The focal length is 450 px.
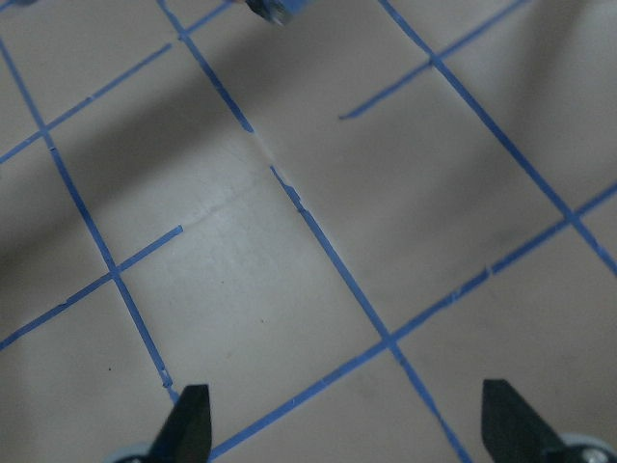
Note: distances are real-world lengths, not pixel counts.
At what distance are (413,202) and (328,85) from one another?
0.186 metres

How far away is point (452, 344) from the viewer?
47.7 cm

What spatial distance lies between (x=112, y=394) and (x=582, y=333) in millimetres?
523

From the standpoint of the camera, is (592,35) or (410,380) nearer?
(410,380)

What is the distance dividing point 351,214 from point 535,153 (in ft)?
0.718

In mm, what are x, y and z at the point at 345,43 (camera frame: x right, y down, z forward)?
(45, -242, 578)

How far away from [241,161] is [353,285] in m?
0.210

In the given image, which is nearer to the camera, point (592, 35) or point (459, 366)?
point (459, 366)

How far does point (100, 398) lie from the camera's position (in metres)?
0.526

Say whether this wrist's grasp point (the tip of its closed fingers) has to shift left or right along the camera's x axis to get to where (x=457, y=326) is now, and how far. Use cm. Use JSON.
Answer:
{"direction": "right", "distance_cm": 14.6}

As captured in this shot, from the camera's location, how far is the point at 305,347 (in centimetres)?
50.1

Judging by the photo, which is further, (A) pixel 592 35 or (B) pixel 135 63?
(B) pixel 135 63

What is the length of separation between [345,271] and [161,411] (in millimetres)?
264

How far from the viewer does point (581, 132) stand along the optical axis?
1.657 ft

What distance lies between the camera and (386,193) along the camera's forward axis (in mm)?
526

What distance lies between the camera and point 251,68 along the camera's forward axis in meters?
0.593

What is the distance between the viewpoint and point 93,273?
0.564 metres

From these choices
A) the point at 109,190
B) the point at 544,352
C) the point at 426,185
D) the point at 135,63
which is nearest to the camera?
the point at 544,352

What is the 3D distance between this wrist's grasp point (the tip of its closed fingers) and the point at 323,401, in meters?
0.349

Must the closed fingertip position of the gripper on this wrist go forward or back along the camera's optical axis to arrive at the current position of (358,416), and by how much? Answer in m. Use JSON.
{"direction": "forward", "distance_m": 0.316}

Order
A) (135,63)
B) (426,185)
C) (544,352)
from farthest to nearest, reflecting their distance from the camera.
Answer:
(135,63) → (426,185) → (544,352)

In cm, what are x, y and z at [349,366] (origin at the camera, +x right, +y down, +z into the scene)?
(4.2, 14.7, 48.9)

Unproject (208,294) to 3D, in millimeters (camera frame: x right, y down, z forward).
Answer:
(-121, 75, 533)

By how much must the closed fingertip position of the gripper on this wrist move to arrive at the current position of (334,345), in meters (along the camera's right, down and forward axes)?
(0.014, 0.069, 0.336)

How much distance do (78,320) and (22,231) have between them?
0.503 feet

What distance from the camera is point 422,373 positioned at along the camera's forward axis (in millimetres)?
475

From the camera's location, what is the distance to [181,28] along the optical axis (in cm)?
62.5
